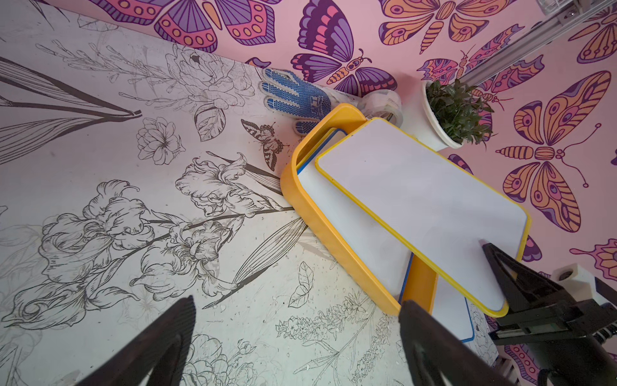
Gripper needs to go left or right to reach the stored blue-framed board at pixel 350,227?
right
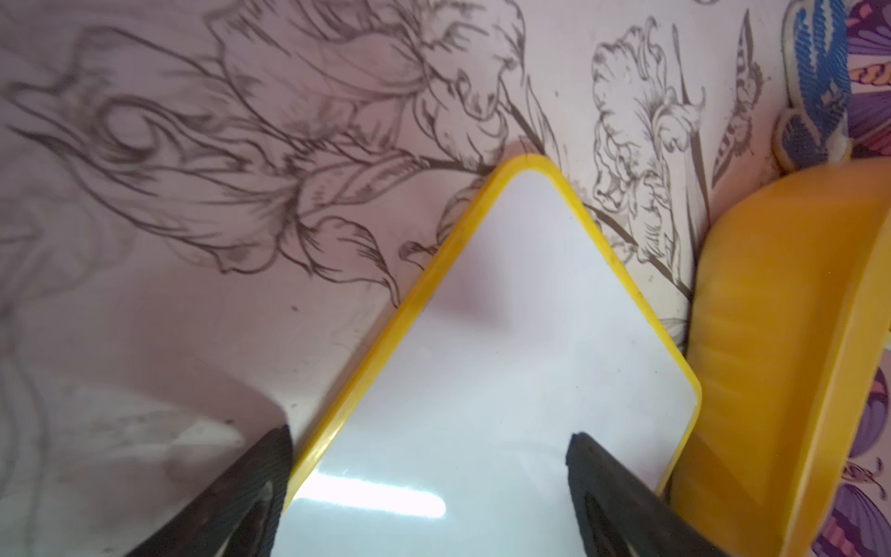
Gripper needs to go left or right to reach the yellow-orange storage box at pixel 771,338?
right
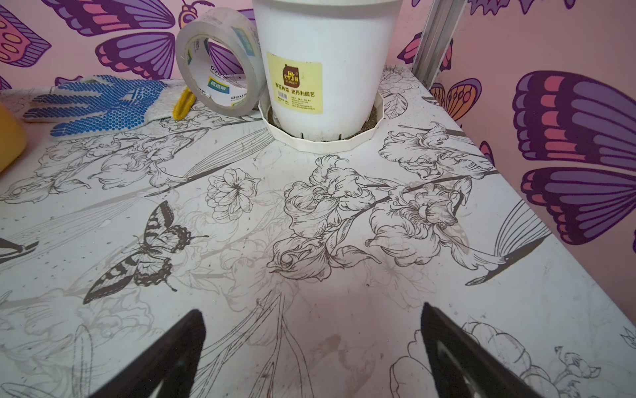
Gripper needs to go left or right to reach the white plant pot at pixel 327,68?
right
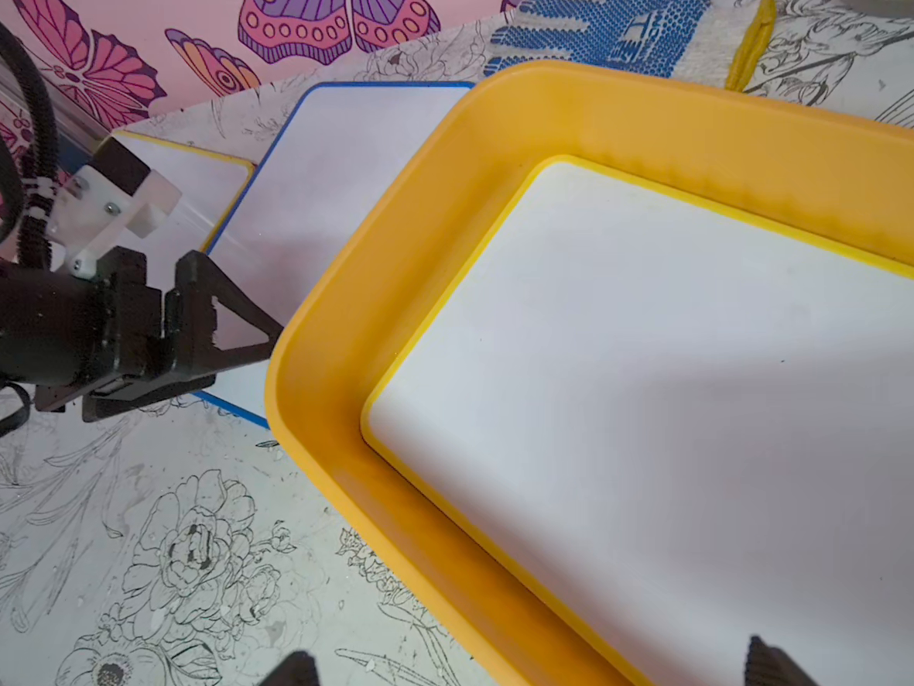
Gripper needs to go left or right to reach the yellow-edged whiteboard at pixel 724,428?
right
